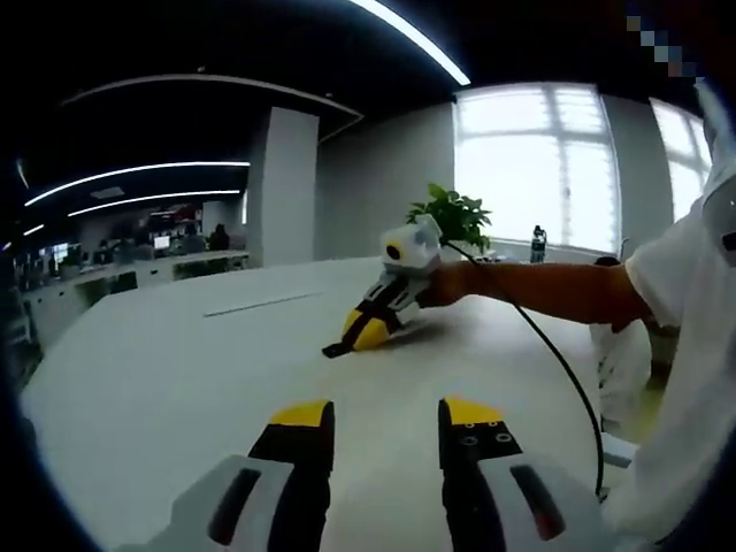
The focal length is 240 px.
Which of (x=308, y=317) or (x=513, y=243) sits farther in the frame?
(x=513, y=243)

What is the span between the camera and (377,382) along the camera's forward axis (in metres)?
0.221

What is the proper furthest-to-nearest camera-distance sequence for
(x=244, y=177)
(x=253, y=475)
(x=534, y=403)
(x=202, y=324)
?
(x=244, y=177)
(x=202, y=324)
(x=534, y=403)
(x=253, y=475)

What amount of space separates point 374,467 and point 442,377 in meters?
0.129

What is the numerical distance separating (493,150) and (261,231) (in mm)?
2853

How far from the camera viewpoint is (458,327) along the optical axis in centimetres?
37.3

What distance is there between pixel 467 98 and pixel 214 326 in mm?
3177

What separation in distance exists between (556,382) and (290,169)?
3399 millimetres

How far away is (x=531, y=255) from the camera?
1.088 m

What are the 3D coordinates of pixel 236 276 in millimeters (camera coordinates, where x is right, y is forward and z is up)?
(-508, 767, 43)

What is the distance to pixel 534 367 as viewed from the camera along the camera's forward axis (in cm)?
24.3

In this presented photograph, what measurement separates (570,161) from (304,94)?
9.877 feet

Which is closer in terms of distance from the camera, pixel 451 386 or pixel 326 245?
pixel 451 386

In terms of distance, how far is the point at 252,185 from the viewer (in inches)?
111.03

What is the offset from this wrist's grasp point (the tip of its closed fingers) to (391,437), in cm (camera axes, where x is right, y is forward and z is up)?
(1.2, 2.9, -5.7)

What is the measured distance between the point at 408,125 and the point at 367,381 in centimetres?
322.9

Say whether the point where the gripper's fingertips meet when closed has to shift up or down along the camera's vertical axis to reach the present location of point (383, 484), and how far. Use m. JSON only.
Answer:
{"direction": "down", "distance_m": 0.068}

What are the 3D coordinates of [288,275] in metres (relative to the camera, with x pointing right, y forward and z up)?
(-0.307, 0.790, 0.045)

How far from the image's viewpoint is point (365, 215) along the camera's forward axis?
327.6cm

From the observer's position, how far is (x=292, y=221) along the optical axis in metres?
3.012

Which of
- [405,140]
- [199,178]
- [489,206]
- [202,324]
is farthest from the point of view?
[199,178]

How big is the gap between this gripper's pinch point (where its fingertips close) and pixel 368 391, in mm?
91

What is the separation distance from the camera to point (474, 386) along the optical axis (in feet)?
0.707

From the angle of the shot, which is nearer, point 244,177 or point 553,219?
point 553,219

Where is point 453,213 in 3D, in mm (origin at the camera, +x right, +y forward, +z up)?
(298, 907, 299)

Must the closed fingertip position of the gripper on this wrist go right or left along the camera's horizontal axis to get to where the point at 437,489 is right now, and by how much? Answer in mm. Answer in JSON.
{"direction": "right", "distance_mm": 38}

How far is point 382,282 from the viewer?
0.353 metres
